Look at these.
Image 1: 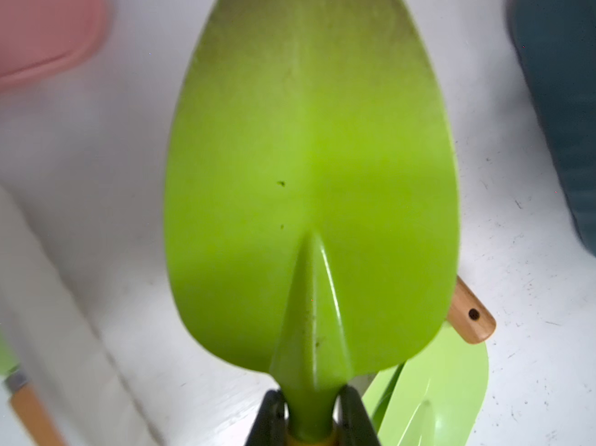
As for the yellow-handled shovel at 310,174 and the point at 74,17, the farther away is the point at 74,17.
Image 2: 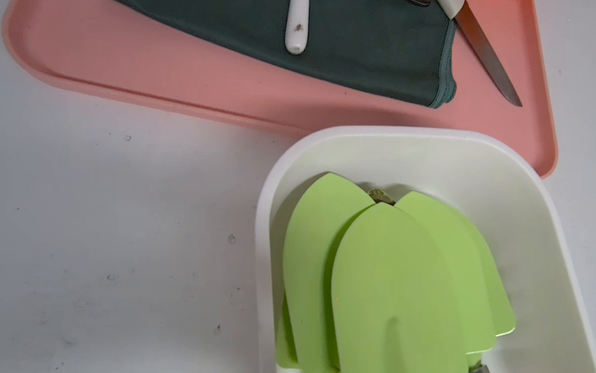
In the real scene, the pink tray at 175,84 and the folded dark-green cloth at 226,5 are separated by 2.6 inches, point to point.
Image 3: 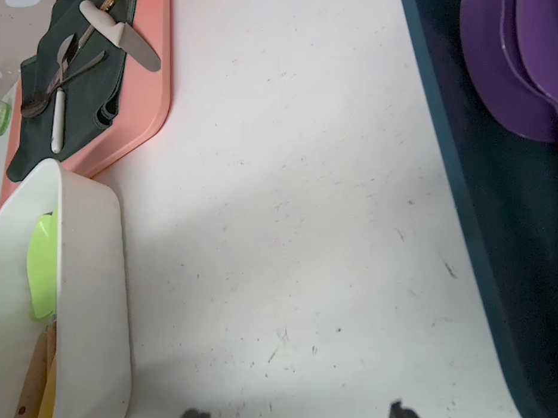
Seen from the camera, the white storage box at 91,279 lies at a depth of 13.3 inches.
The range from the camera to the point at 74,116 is 20.1 inches.
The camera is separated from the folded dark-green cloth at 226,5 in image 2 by 9.9 inches.
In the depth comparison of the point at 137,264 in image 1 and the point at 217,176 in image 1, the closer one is the point at 217,176 in image 1.
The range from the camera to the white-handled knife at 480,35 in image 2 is 11.5 inches.
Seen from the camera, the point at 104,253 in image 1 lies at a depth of 7.0 inches.
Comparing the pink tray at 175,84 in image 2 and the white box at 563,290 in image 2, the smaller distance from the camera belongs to the white box.
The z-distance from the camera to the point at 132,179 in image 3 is 16.0 inches.
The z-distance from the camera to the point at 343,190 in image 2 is 7.4 inches.
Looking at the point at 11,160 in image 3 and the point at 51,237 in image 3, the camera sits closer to the point at 51,237 in image 3.
